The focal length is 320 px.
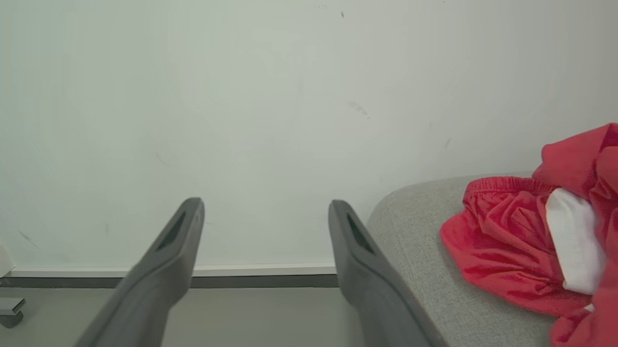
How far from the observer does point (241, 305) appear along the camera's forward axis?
74.8 centimetres

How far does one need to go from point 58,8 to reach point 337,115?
572mm

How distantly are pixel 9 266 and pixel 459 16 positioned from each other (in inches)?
49.78

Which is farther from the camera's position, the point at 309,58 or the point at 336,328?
the point at 336,328

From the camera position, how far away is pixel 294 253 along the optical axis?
2.470 feet

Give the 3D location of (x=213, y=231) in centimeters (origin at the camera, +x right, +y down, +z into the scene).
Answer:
(-23.4, 14.1, 73.6)

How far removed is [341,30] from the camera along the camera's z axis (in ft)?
1.841

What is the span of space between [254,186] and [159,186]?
8.83 inches

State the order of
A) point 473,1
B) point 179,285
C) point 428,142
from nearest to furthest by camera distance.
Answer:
1. point 179,285
2. point 473,1
3. point 428,142

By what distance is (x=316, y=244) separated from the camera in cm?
74.0

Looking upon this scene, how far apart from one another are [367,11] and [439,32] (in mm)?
126

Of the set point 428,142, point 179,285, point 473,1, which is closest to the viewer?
point 179,285

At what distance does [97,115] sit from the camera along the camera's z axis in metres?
0.627

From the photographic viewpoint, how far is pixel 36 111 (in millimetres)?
625

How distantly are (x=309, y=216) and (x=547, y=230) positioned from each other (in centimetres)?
48.0

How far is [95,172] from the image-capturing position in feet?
2.232

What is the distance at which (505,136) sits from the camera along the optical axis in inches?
24.62

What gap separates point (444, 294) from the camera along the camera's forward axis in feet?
1.024

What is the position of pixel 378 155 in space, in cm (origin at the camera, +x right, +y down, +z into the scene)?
(13.2, -3.5, 64.9)

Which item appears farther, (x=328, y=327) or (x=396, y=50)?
(x=328, y=327)

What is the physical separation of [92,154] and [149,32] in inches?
12.26

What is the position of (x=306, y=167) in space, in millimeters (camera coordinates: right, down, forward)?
(-11, -12, 664)
